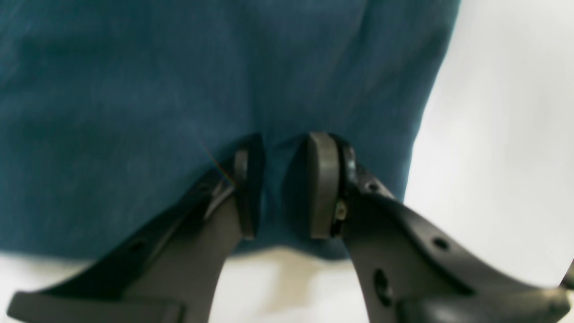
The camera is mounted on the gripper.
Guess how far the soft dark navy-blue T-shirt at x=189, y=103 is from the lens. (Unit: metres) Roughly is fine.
0.10 m
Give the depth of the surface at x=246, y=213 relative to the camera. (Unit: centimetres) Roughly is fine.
9 cm
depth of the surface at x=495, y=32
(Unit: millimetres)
109 mm
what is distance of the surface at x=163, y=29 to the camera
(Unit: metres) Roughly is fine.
0.10 m
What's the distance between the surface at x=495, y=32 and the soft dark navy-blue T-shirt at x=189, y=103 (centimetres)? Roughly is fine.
14 cm
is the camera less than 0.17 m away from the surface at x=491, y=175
yes
